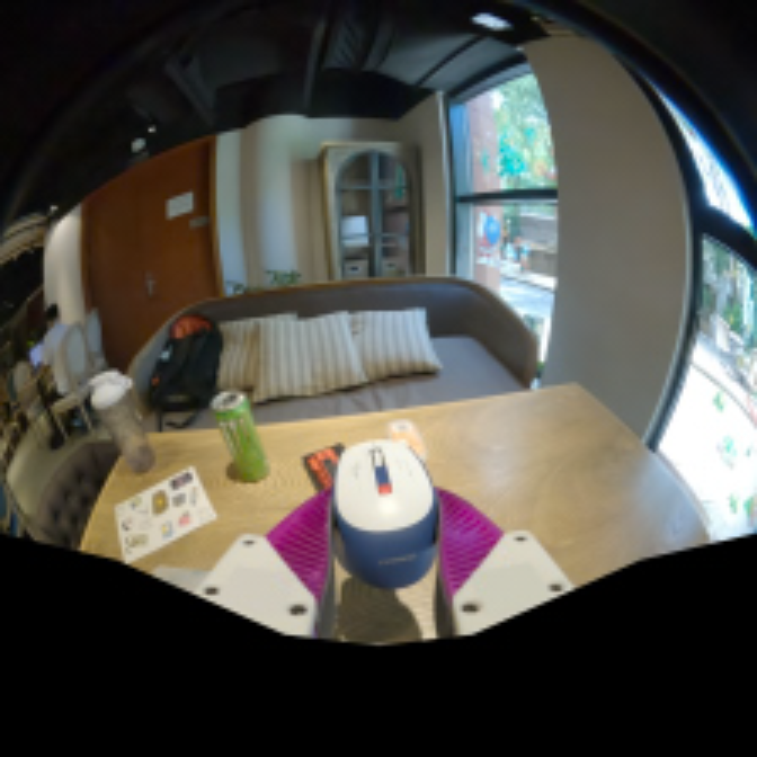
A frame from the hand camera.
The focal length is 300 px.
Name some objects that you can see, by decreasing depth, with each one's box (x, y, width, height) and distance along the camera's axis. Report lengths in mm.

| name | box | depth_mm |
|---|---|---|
| arched glass cabinet | [321, 142, 101, 138] | 2161 |
| gray sofa | [128, 277, 409, 152] | 1377 |
| striped pillow | [216, 314, 81, 78] | 1330 |
| striped pillow | [351, 308, 92, 74] | 1264 |
| striped pillow | [253, 311, 115, 91] | 1212 |
| black backpack | [149, 314, 74, 119] | 1106 |
| black and red packet | [304, 443, 41, 47] | 471 |
| green drink can | [210, 392, 60, 91] | 392 |
| white sticker sheet | [115, 466, 101, 98] | 387 |

